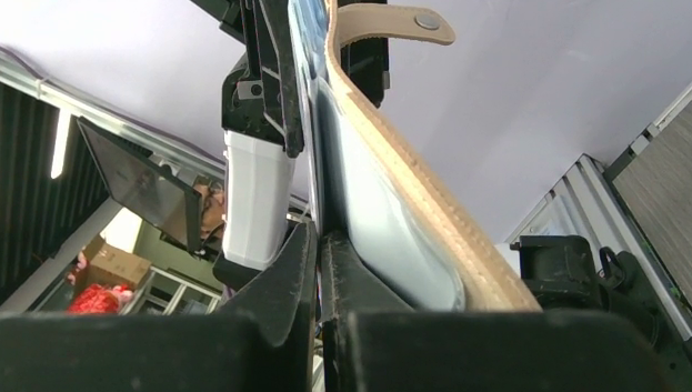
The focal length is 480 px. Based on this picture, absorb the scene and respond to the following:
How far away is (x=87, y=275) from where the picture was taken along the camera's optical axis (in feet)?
12.880

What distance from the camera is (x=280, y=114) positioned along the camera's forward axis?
0.775 ft

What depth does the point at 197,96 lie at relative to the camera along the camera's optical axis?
0.744 metres

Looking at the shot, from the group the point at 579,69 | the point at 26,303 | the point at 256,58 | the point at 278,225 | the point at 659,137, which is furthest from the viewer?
the point at 26,303

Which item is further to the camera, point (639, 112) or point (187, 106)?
point (187, 106)

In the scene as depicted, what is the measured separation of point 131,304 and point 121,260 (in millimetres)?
400

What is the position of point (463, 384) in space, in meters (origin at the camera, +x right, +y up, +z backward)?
(0.008, -0.012, -0.032)

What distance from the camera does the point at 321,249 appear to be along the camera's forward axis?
121mm

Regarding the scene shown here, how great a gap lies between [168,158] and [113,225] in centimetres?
397.0

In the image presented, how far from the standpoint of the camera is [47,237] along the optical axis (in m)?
3.922

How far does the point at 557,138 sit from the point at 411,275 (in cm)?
69.6

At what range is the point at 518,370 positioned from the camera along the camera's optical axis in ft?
0.107

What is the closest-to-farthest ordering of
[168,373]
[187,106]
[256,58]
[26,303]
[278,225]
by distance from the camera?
1. [168,373]
2. [256,58]
3. [278,225]
4. [187,106]
5. [26,303]

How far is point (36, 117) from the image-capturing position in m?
3.101

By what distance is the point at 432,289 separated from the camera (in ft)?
0.313

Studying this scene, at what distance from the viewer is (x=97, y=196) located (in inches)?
173.61

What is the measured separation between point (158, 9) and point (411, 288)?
698 mm

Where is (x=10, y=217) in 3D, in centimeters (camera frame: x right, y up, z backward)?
(-239.0, -15.2, -330.8)

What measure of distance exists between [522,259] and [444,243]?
40.8 cm

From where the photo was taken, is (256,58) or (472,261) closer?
(472,261)

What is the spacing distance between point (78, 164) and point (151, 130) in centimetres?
364.2

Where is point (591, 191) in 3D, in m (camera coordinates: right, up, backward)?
(0.337, 0.007, -0.671)

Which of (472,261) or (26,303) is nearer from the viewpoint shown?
(472,261)
